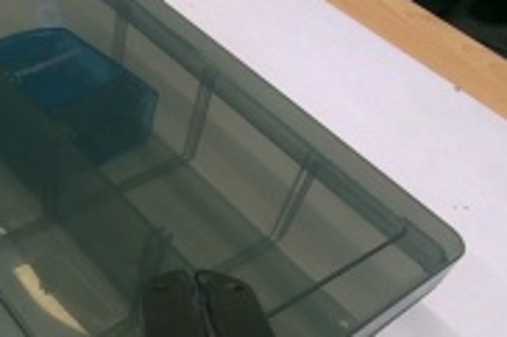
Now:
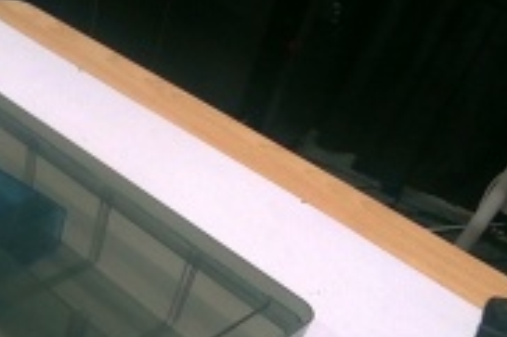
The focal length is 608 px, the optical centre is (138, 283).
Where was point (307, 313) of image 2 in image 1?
[456, 246]
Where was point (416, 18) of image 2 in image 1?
out of view
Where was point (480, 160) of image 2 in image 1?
out of view
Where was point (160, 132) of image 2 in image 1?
out of view
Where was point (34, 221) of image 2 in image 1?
[120, 106]
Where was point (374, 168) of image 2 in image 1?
out of view
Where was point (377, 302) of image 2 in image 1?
out of view
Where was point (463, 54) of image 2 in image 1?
out of view
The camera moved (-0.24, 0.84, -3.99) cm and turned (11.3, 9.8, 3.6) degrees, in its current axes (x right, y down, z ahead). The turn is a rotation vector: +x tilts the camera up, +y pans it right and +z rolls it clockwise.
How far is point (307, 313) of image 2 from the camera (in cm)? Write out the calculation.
In image 1: (456, 246)
Lens distortion: small
Corrected for the turn = (456, 246) rotated by (-11.3, -9.8, -3.6) degrees = (335, 349)
Disparity in y = 349 - 313 = 36 px
Pixels from centre = 349 - 283 = 66 px
Depth = (focal length × move down - pixels from centre × move ahead) / disparity = (608 × 0.84 - 66 × (-3.99)) / 36 = (510.72 - (-263.34)) / 36 = 774.06 / 36 = 21.5 cm
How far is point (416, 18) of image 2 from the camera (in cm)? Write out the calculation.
In image 1: out of view, so can't triangulate
Depth ≈ 178.4 cm
